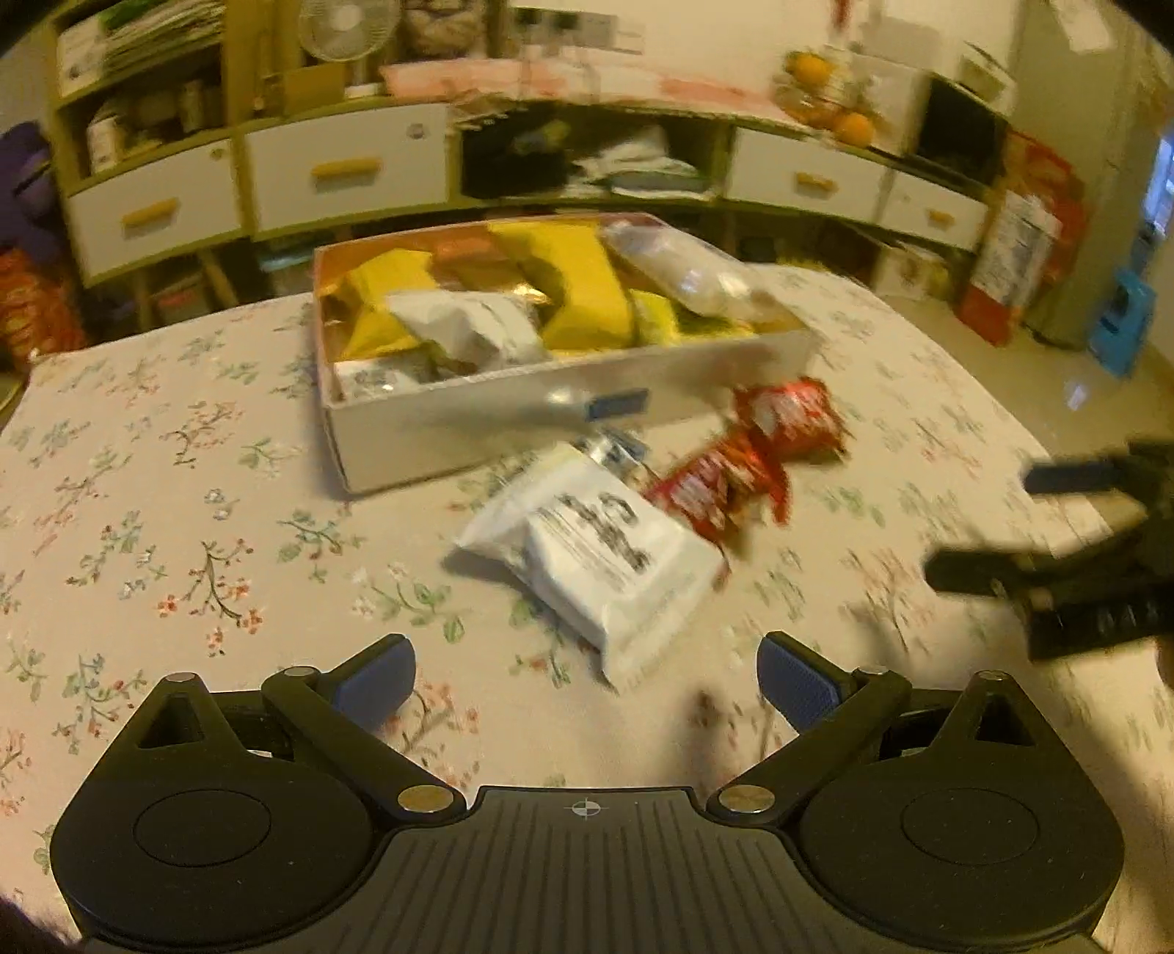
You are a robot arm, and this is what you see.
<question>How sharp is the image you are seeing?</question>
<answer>Somewhat blurry, with motion blur</answer>
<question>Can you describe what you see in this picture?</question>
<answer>Your gripper is over a table with a flowery cloth, where white and red packets lie in front of an open box of mostly yellow and white packets, with another dark gripper at the right and cabinets in the background.</answer>
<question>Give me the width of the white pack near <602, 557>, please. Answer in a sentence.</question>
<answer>To grasp the white pack near <602, 557>, the gripper must open about 2.0 in.</answer>
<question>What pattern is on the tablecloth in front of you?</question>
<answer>It has a floral pattern of small sprigs with green leaves and reddish blossoms on a pale background.</answer>
